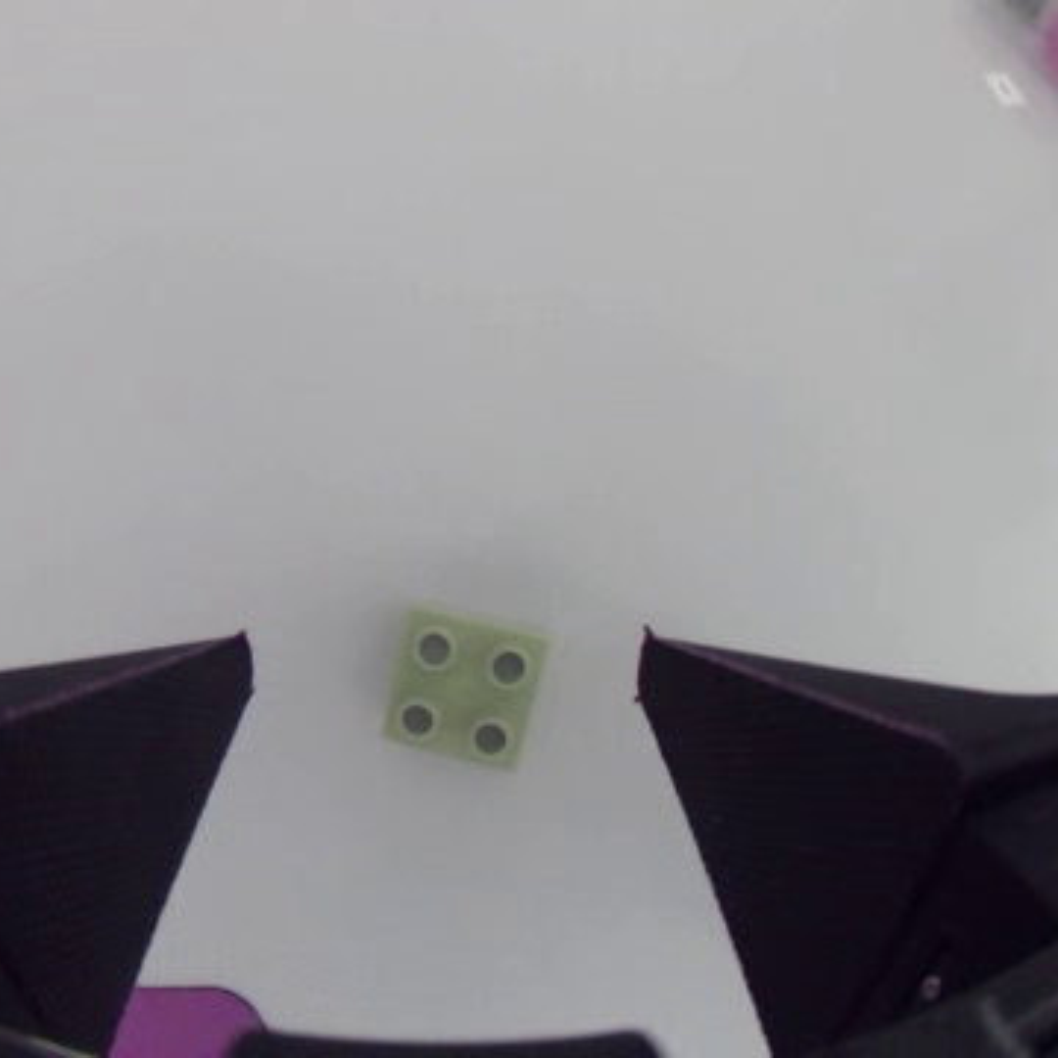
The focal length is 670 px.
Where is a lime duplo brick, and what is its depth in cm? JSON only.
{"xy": [471, 697], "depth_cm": 14.3}
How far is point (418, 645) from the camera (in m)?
0.144
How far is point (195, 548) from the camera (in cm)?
17.2
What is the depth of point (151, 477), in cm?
17.6
